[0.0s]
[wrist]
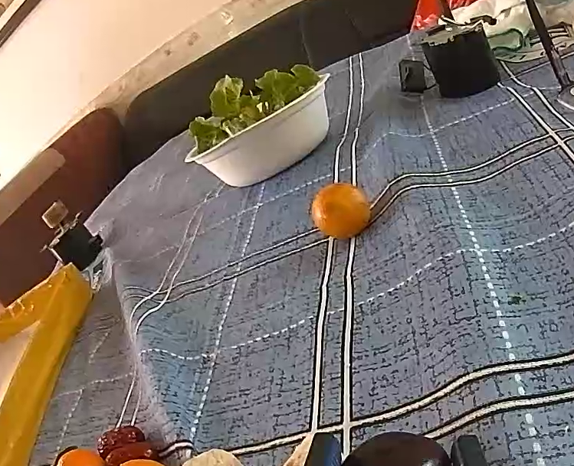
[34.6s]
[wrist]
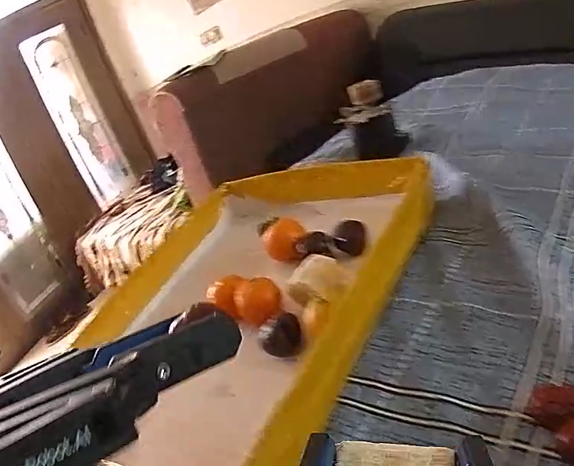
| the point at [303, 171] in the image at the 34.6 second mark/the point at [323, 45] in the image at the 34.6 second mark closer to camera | the point at [303, 171] in the image at the 34.6 second mark |
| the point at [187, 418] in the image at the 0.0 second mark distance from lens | 0.224 meters |
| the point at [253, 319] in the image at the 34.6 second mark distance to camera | 0.327 meters |
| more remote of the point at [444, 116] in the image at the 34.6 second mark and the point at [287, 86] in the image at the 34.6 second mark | the point at [287, 86] in the image at the 34.6 second mark |
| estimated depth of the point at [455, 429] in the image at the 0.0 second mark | 0.142 meters |
